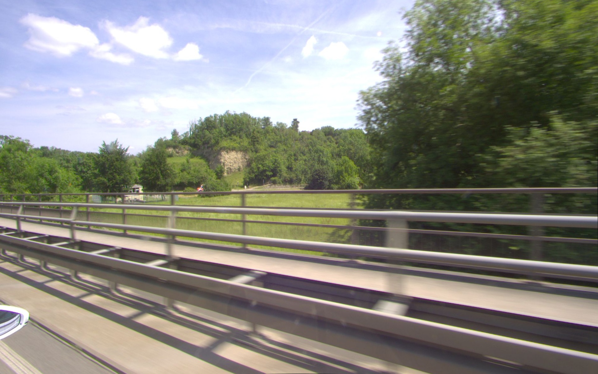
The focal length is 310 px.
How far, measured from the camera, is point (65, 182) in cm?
2539

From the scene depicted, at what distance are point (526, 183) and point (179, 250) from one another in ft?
28.2

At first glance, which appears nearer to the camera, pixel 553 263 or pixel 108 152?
pixel 553 263

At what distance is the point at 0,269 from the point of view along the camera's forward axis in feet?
19.0

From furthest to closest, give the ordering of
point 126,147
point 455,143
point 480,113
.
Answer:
point 126,147 → point 455,143 → point 480,113

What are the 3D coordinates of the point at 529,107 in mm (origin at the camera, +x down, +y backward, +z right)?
(-2359, -8821, 6632)

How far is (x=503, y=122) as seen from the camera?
9829 millimetres

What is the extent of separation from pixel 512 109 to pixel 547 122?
0.97 metres

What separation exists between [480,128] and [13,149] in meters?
37.4

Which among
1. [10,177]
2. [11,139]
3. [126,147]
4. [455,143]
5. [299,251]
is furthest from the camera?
[126,147]

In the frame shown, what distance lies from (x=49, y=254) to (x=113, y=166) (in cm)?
6937

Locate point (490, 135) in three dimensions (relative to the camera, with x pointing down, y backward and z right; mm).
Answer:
(-1722, -9640, 6021)

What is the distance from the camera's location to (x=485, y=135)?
9643 mm

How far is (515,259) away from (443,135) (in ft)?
14.4

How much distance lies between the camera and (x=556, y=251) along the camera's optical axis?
3.75 meters

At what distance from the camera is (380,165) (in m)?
19.8

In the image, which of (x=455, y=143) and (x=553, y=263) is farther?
(x=455, y=143)

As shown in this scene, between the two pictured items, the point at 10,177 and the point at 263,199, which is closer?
the point at 10,177

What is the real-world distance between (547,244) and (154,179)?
7782 centimetres

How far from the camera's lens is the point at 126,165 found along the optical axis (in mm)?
67828

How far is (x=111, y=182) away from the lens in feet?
205

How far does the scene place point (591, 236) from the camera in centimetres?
688

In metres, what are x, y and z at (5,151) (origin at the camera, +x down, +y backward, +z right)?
(-4.25, -32.43, -31.20)
